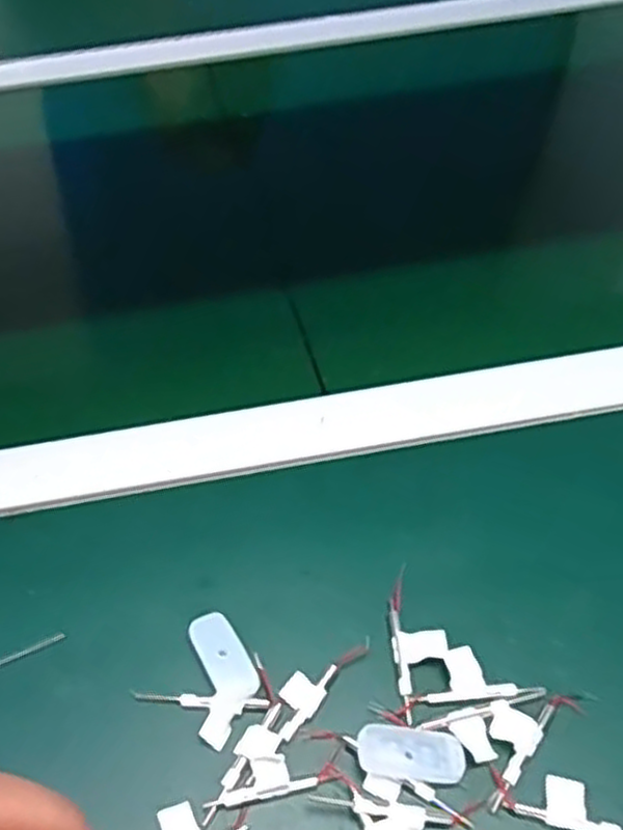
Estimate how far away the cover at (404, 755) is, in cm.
32.7
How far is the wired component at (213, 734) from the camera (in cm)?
34.2
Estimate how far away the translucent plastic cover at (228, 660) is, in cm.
35.7
